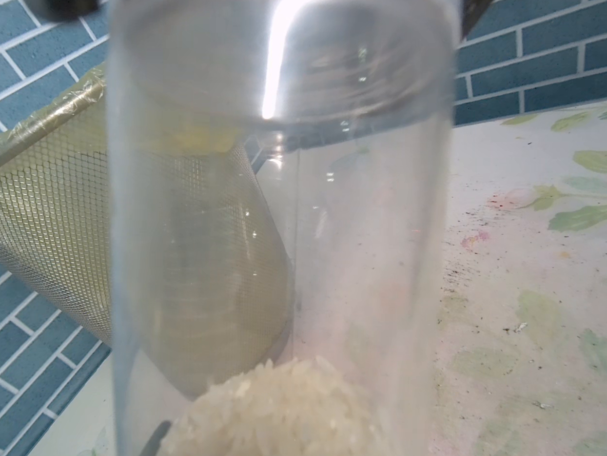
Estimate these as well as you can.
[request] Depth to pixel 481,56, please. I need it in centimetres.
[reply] About 52.9 centimetres from the camera.
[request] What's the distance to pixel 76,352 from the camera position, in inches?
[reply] That's 18.3 inches.
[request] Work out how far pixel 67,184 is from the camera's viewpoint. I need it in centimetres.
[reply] 19.2 centimetres, roughly.
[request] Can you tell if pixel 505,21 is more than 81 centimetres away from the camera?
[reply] No.
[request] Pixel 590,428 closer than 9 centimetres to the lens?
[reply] No.
